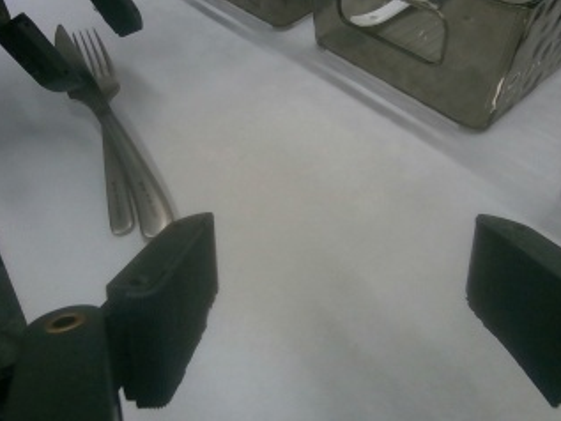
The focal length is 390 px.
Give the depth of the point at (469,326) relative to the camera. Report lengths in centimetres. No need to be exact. Approximately 16 centimeters.
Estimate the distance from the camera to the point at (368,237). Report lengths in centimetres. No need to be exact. Approximately 19 centimeters.
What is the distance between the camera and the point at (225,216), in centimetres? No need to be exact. Approximately 21 centimeters.
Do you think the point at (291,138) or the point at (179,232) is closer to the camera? The point at (179,232).
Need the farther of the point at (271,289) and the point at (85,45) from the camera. The point at (85,45).
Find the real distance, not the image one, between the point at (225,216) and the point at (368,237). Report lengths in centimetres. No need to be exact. Approximately 8 centimeters.
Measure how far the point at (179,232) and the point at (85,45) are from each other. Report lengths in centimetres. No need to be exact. Approximately 33 centimeters.
